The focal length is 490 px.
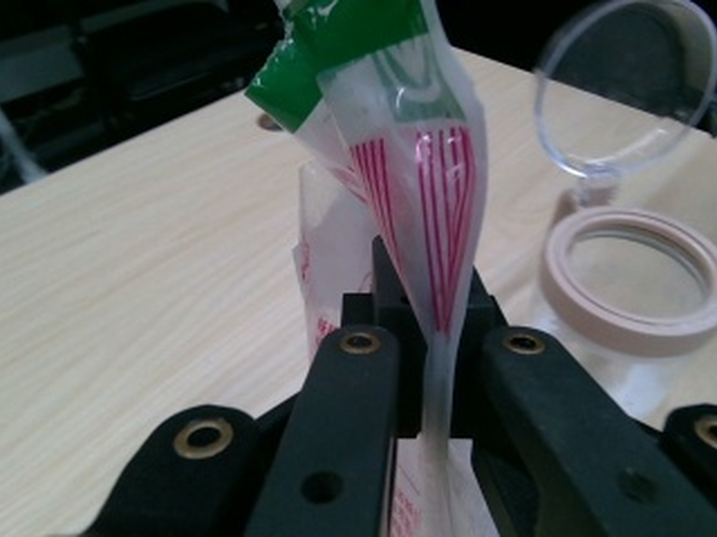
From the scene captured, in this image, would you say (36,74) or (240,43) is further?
(36,74)

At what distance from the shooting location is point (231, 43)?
1.162 meters

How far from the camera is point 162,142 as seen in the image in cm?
48.8

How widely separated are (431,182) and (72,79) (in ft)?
5.786

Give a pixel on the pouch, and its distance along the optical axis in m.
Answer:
(429, 191), 0.077 m

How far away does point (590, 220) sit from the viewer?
236 mm

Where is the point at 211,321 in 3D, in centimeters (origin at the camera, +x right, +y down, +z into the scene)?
(-9.7, 3.5, 32.8)

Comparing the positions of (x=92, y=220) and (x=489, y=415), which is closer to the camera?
(x=489, y=415)

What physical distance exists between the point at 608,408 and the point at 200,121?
52.1 cm

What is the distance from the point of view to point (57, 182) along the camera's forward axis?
452 millimetres

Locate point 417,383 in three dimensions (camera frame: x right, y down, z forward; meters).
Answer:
(0.011, 0.020, 0.085)

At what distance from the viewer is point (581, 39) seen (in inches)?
7.90

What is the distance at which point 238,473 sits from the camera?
55 mm

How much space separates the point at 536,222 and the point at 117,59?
1115mm

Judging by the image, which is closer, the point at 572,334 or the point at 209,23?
the point at 572,334

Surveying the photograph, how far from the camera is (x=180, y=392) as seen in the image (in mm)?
292

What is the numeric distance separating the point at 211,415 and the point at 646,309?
22.3 cm

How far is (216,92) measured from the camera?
115.4cm
